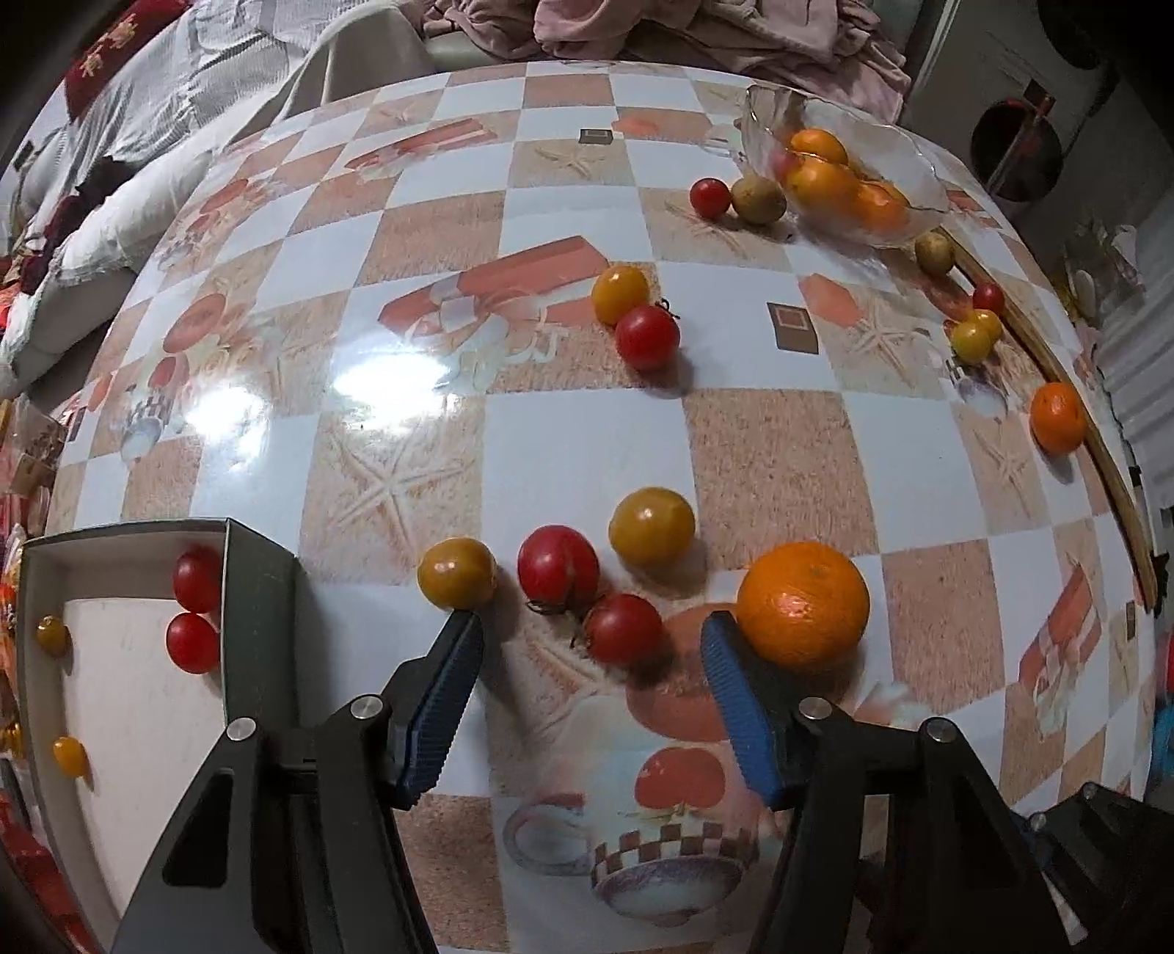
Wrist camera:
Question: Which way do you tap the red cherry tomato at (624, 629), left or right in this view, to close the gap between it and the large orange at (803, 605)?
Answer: right

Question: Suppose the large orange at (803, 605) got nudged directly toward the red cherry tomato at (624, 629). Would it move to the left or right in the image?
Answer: left

